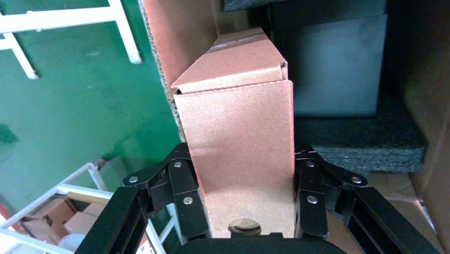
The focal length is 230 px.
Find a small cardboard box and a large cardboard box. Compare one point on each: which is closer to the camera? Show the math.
Small cardboard box: at (42, 223), depth ≈ 114.7 cm
Large cardboard box: at (233, 88), depth ≈ 10.3 cm
Comparison: 10.3 < 114.7
Closer: large cardboard box
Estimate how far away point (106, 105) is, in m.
1.264
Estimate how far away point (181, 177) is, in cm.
11.5
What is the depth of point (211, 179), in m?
0.129
